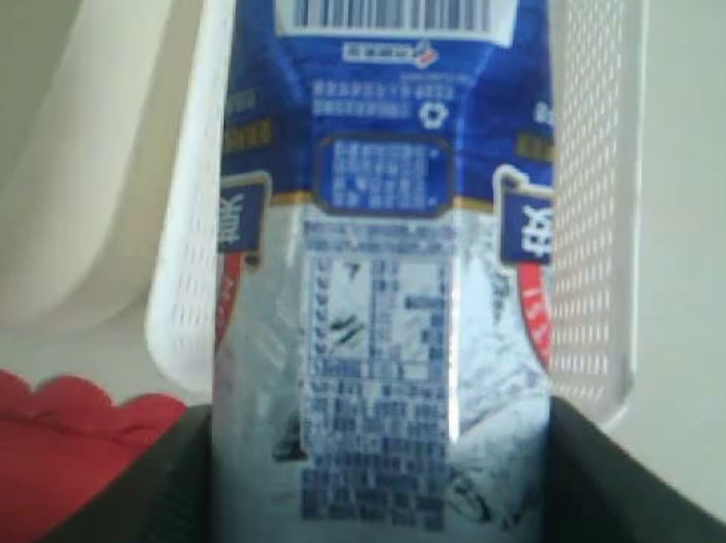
I'd like the distance from the camera to the spot at (197, 281). [mm] Just the number.
257

I'd like the distance from the camera to the spot at (381, 539). [mm] Just the number.
88

I'd like the distance from the camera to the spot at (488, 65). [mm] Just the number.
95

I'd like the distance from the camera to the spot at (240, 506). [mm] Just the number.
96

I'd like the distance from the camera to the spot at (246, 213). [mm] Just the number.
97

I'd like the distance from the camera to the spot at (434, 478). [mm] Just the number.
91

Kindly provide the distance between the spot at (240, 506) and the spot at (510, 321). [mm] Just the number.
42

Give the depth of the spot at (510, 321) relative to the camera. [mm] Just the number.
96

